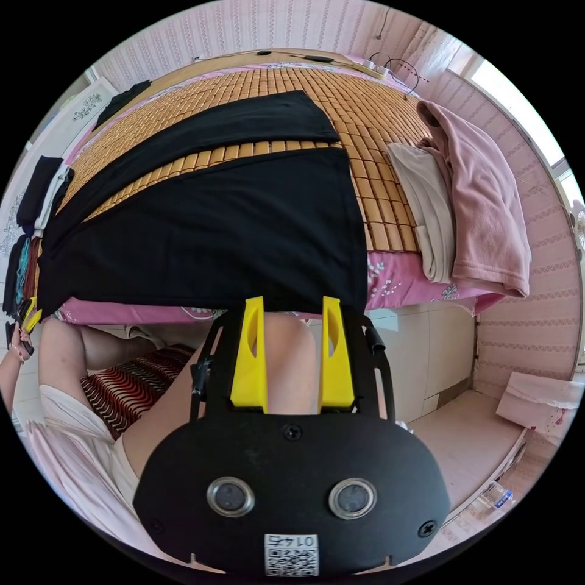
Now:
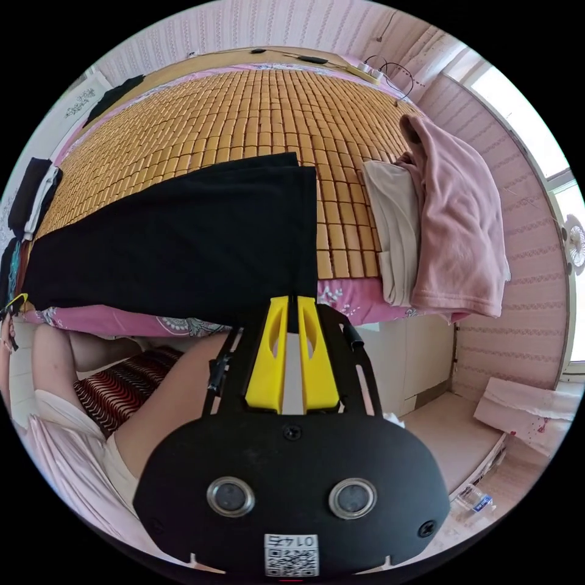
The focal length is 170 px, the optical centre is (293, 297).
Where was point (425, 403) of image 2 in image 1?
[447, 402]
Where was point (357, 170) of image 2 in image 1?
[382, 152]
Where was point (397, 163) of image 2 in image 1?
[417, 146]
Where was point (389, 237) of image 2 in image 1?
[422, 213]
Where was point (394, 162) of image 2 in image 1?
[414, 146]
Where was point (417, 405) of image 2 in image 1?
[439, 404]
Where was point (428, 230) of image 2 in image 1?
[460, 203]
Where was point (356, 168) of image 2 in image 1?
[380, 150]
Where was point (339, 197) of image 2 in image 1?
[369, 174]
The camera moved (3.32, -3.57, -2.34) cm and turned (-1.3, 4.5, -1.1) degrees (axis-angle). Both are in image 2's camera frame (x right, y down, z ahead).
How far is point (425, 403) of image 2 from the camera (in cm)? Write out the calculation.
In image 1: (447, 402)
Lens distortion: too large to triangulate
Estimated depth ~ 85.9 cm
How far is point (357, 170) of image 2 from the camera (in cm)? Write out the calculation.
In image 1: (382, 152)
Lens distortion: too large to triangulate
Estimated depth ~ 24.6 cm
